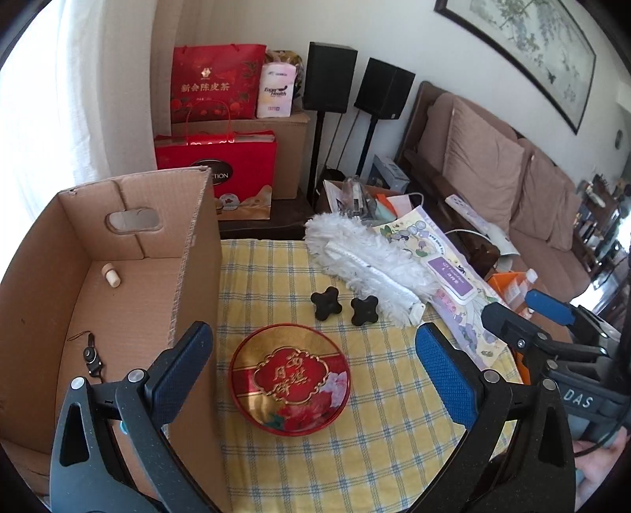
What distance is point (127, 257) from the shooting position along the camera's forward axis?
292 mm

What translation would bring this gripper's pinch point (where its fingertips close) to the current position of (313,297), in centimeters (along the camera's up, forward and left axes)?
(-1.7, 16.1, 0.0)

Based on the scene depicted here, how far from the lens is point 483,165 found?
2.596 feet

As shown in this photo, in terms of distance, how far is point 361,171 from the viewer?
1027mm

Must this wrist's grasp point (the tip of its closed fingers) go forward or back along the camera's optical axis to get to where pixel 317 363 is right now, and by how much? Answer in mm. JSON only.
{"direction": "forward", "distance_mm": 80}

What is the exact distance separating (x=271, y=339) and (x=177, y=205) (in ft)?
0.63

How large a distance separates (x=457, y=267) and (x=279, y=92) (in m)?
0.61

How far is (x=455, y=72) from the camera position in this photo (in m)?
0.76

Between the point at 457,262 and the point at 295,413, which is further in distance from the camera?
the point at 457,262

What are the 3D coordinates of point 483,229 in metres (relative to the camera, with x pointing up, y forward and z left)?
(0.073, 0.579, -0.494)

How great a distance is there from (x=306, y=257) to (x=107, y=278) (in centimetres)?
30.8

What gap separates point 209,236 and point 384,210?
0.63 m

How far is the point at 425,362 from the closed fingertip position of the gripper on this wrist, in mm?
64

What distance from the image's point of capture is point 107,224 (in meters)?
0.25

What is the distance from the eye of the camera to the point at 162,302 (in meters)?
0.27

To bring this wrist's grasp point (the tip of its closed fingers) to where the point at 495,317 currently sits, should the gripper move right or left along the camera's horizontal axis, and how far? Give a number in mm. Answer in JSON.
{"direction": "right", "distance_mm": 113}

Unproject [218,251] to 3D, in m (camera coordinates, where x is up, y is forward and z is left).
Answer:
(0.003, 0.296, 0.122)

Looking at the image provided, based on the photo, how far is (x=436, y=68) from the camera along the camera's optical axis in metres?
0.76

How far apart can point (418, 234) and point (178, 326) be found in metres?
0.43

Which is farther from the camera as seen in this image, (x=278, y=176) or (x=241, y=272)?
(x=278, y=176)

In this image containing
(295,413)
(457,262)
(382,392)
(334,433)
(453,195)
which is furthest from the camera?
(453,195)

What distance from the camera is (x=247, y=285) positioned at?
314 millimetres

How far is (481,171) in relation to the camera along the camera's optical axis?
0.80m

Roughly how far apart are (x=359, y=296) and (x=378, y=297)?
0.03 metres

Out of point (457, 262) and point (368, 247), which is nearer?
point (368, 247)

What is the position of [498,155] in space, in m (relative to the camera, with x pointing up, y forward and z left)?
(0.447, 0.794, -0.837)

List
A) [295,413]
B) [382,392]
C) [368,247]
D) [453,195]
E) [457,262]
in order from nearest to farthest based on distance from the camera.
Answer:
[295,413] < [382,392] < [368,247] < [457,262] < [453,195]
